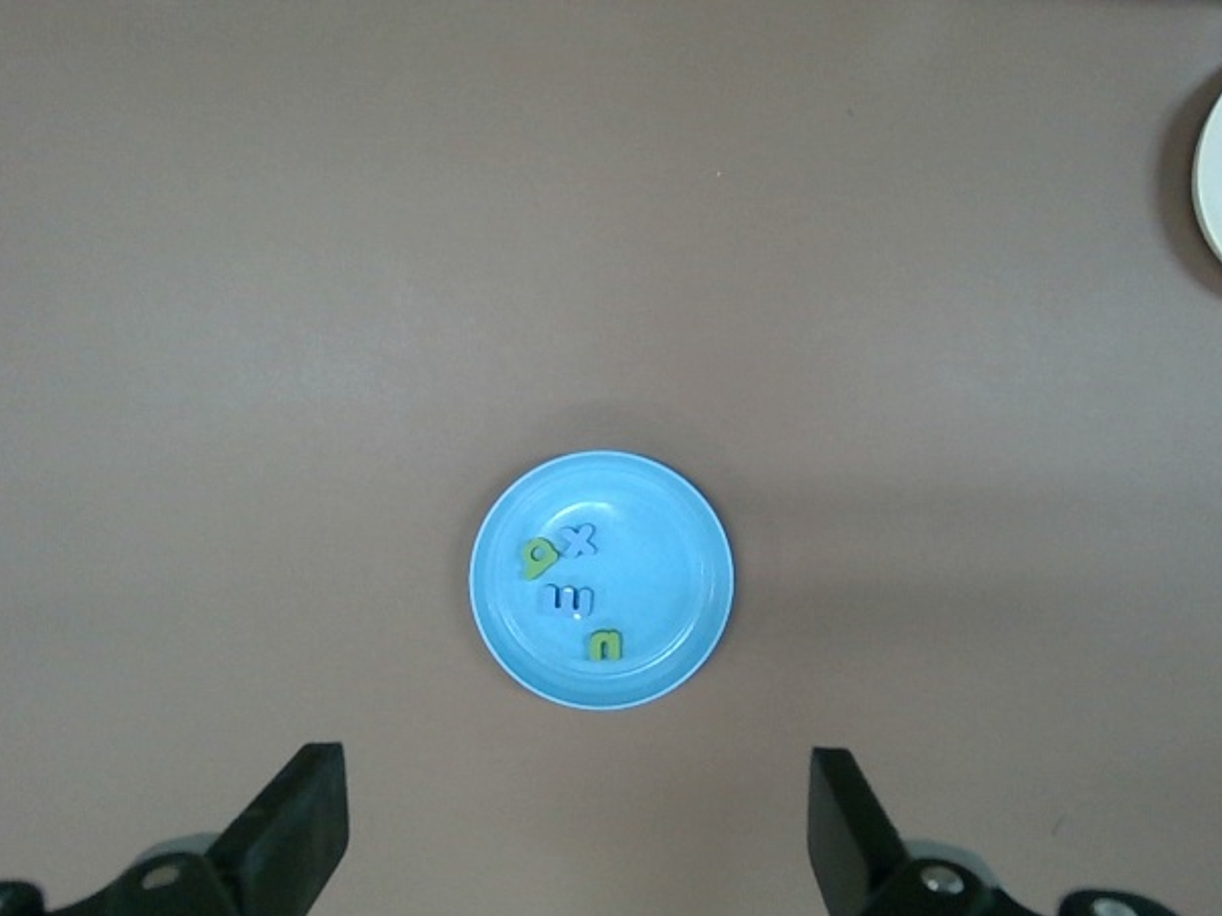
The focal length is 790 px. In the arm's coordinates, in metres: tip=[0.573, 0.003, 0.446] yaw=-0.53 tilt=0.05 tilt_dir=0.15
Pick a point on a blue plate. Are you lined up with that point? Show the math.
Blue plate: at (600, 558)
Going straight down, the gripper lands at: (593, 541)
Error right in the image ~ 0.005 m
Error up in the image ~ -0.013 m
Image right, in the arm's axes = (cos(yaw), sin(yaw)) = (cos(-0.53), sin(-0.53)) = (0.863, -0.506)
Image up, in the arm's axes = (-sin(yaw), cos(yaw)) = (0.506, 0.863)
Move = error right * image right + error up * image up = 0.005 * (0.863, -0.506) + (-0.013) * (0.506, 0.863) = (-0.002, -0.014) m
Goal = tip + move = (0.573, 0.003) + (-0.002, -0.014) = (0.571, -0.011) m
Length of the move = sqrt((-0.002)**2 + (-0.014)**2) = 0.014 m
Lined up (within 0.02 m)? 0.014 < 0.02, so yes
